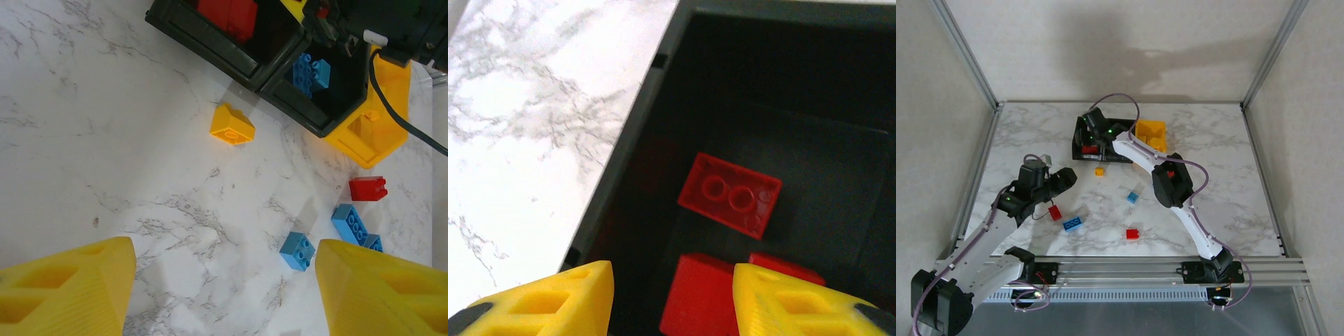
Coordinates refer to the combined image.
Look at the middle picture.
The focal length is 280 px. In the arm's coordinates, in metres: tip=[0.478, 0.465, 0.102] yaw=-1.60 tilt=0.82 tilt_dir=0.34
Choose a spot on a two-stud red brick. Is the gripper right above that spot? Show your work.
Two-stud red brick: at (730, 196)
Going straight down, the gripper lands at: (707, 271)
Gap right in the picture ≈ 0.012 m
Gap up in the picture ≈ 0.037 m
Picture right, in the arm's axes = (cos(yaw), sin(yaw)) = (cos(-1.60), sin(-1.60)) = (-0.029, -1.000)
Picture up, in the arm's axes = (-sin(yaw), cos(yaw)) = (1.000, -0.029)
Move = gap right × picture right + gap up × picture up = 0.012 × (-0.029, -1.000) + 0.037 × (1.000, -0.029) = (0.037, -0.013) m
New position = tip + move = (0.478, 0.465) + (0.037, -0.013) = (0.515, 0.452) m
Distance to move = √(0.037² + (-0.013)²) = 0.039 m
Lined up (within 0.02 m)? 0.039 ≥ 0.02, so no
